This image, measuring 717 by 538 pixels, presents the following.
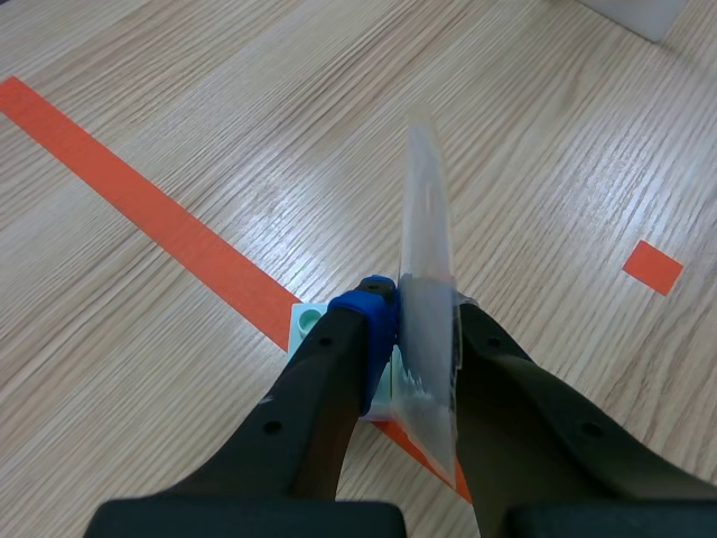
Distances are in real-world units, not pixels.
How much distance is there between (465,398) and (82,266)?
7.25 inches

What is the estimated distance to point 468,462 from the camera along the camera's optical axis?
100 mm

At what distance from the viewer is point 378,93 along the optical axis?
235 millimetres

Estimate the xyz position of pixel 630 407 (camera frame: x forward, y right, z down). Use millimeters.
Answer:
(163, 100, 48)

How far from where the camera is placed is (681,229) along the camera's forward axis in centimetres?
19.3

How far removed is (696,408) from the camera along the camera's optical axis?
0.162 meters

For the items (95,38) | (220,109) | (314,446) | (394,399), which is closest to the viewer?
(314,446)

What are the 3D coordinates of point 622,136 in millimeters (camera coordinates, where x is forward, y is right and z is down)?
(216, 128, -70)

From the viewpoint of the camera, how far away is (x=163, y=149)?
226 millimetres

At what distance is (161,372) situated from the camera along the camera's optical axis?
177mm

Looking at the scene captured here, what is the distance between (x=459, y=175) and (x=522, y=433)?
154mm

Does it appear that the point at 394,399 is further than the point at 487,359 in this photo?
Yes

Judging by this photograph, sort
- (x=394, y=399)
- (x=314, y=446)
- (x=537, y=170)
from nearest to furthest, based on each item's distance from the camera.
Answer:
(x=314, y=446), (x=394, y=399), (x=537, y=170)

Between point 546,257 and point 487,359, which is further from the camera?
point 546,257

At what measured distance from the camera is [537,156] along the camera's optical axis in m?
0.213

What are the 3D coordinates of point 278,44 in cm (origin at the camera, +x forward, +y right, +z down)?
(25.5, -4.9, -13.6)

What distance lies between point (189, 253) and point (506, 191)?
0.149 metres

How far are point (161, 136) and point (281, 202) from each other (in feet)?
0.264

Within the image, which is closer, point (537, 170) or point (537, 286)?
point (537, 286)

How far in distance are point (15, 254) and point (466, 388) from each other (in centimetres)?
21.6

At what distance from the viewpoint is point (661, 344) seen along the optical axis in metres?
0.172

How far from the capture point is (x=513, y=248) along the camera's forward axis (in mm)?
193

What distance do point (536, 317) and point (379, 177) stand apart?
96 millimetres
